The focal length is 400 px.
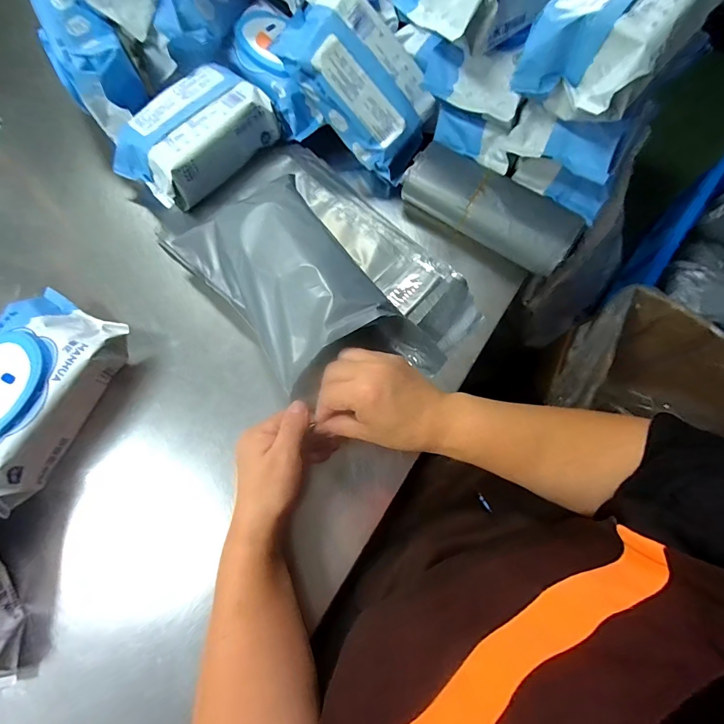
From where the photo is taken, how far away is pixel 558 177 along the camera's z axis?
0.46m

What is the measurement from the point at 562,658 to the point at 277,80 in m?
0.59

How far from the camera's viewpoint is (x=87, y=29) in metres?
0.46

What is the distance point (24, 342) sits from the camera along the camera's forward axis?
0.37 metres

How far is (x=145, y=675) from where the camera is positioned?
0.36 meters

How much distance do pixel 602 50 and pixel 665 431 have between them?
30.7cm

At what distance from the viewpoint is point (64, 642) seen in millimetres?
364

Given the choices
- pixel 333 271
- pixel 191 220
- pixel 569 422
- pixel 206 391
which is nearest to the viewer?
pixel 569 422

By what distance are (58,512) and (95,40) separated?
0.52 meters

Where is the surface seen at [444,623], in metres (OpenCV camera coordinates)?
(0.054, 0.171, 0.260)

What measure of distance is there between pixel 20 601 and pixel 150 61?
0.61 metres

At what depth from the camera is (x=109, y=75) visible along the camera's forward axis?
1.439ft

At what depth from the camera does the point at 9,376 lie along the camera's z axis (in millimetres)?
359

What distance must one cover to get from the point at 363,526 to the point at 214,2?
627mm

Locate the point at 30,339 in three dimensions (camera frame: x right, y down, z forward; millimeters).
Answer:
(-309, -21, 371)

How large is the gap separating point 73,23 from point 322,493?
1.948 ft

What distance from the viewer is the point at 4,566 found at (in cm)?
36.5

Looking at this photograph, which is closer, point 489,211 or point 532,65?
point 532,65

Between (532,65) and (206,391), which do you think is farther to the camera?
(206,391)

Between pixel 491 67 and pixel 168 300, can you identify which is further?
pixel 168 300

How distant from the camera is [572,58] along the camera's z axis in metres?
0.33

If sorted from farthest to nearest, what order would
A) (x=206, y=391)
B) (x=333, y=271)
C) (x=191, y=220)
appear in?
1. (x=191, y=220)
2. (x=206, y=391)
3. (x=333, y=271)

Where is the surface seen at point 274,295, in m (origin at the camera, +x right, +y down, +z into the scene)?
(-0.083, -0.063, 0.380)
